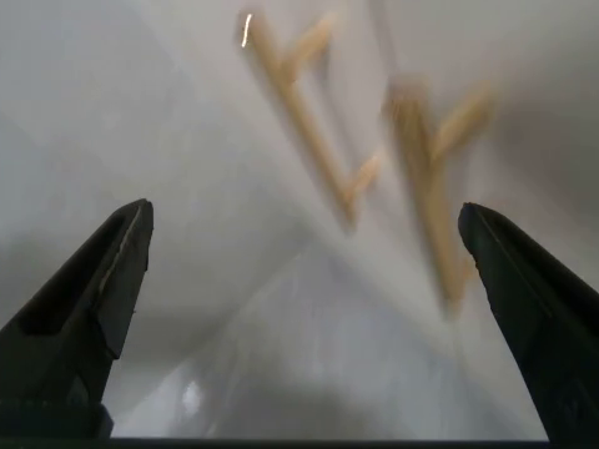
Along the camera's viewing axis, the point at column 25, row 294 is 61 cm out.
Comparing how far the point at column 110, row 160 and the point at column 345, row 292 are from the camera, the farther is the point at column 345, row 292.
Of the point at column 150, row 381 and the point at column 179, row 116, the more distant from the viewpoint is the point at column 150, row 381.
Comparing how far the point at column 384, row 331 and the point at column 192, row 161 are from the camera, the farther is the point at column 384, row 331.
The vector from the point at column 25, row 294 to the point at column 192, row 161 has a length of 33 cm.
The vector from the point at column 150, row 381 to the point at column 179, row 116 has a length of 62 cm.
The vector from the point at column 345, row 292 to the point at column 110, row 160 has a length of 50 cm.
